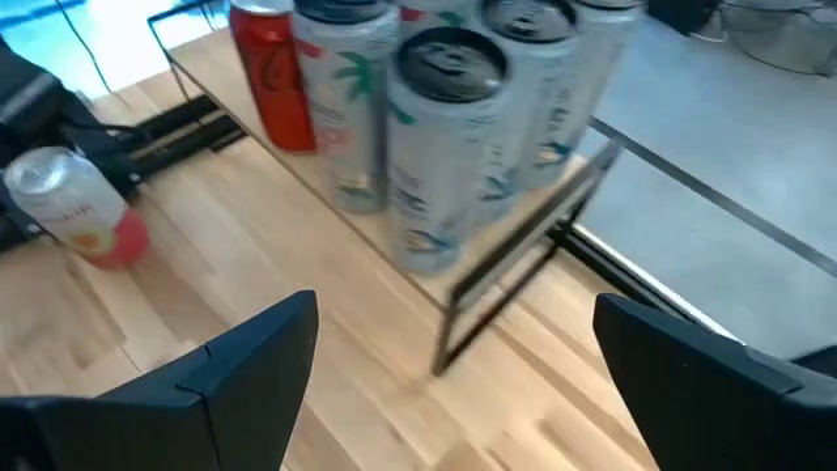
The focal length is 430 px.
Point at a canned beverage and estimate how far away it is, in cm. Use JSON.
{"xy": [449, 71], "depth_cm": 18.9}
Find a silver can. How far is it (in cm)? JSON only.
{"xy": [530, 25], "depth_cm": 21.6}
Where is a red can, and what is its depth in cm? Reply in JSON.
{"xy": [275, 93], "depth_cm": 31.4}
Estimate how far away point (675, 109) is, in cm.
202.0
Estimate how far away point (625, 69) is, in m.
2.17
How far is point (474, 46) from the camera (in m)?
0.20
